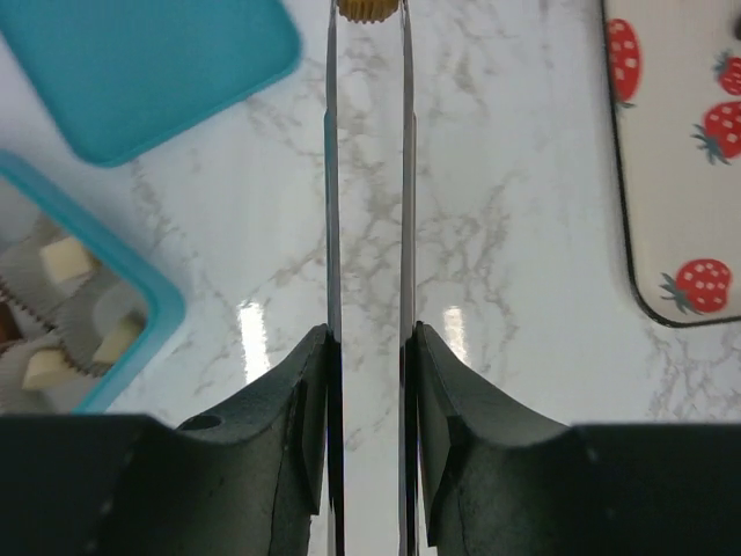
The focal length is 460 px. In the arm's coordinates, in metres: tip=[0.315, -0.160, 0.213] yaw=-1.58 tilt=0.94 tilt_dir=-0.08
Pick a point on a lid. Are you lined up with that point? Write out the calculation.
Lid: pixel (151, 71)
Going straight down, the gripper lands at: (349, 319)
Offset right in the image: about -0.148 m
Offset up in the image: about 0.185 m
Image right, in the arm's axes = (cos(yaw), sin(yaw)) = (cos(-1.58), sin(-1.58)) = (-0.009, -1.000)
Image up, in the arm's axes = (-sin(yaw), cos(yaw)) = (1.000, -0.009)
Move = offset right * image right + offset up * image up = -0.148 * (-0.009, -1.000) + 0.185 * (1.000, -0.009) = (0.186, 0.146) m
Target = tip + move = (0.315, -0.160) + (0.186, 0.146) = (0.501, -0.014) m
Length of the move = sqrt(0.186^2 + 0.146^2) = 0.236 m
Lined up (within 0.02 m)? 0.236 >= 0.02, so no
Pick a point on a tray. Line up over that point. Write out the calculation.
Tray: pixel (683, 173)
Going straight down, the gripper lands at: (349, 319)
Offset right in the image: about 0.276 m
Offset up in the image: about 0.119 m
Image right, in the arm's axes = (cos(yaw), sin(yaw)) = (cos(-1.58), sin(-1.58)) = (-0.009, -1.000)
Image up, in the arm's axes = (-sin(yaw), cos(yaw)) = (1.000, -0.009)
Move = offset right * image right + offset up * image up = 0.276 * (-0.009, -1.000) + 0.119 * (1.000, -0.009) = (0.117, -0.277) m
Target = tip + move = (0.315, -0.160) + (0.117, -0.277) = (0.432, -0.437) m
Length of the move = sqrt(0.117^2 + (-0.277)^2) = 0.301 m
Lined up already (within 0.02 m)? 0.301 >= 0.02, so no
